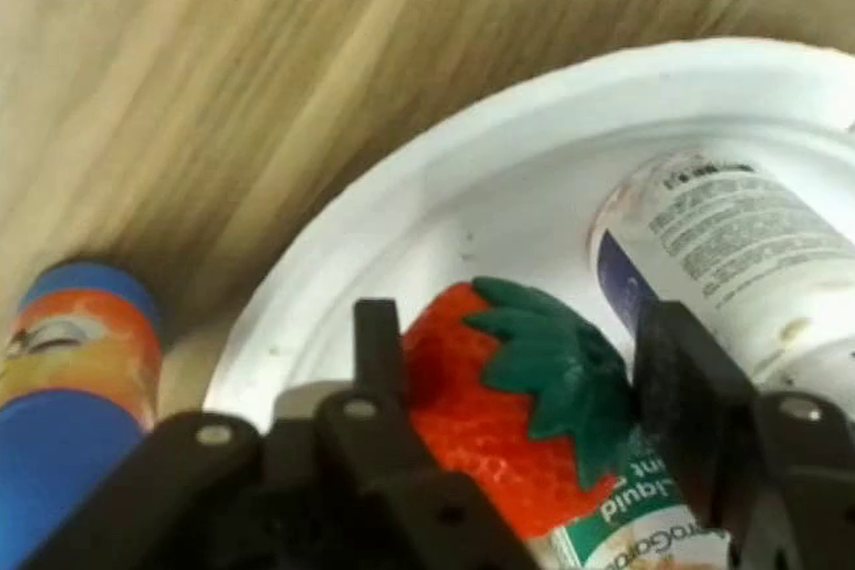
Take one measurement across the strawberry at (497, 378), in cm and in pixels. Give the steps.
True size ≈ 4.3 cm
Edges: (423, 311), (613, 482)
Size in pixels = √((613 − 423)² + (482 − 311)²) = 256 px
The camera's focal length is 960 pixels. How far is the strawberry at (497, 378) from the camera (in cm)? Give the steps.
Distance = focal length × true size / size in pixels = 960 × 4.3 / 256 = 16.1 cm
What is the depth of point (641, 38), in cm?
21.1
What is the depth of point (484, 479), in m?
0.16
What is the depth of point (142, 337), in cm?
20.0
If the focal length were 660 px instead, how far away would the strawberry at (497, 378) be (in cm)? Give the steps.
Distance = focal length × true size / size in pixels = 660 × 4.3 / 256 = 11.1 cm
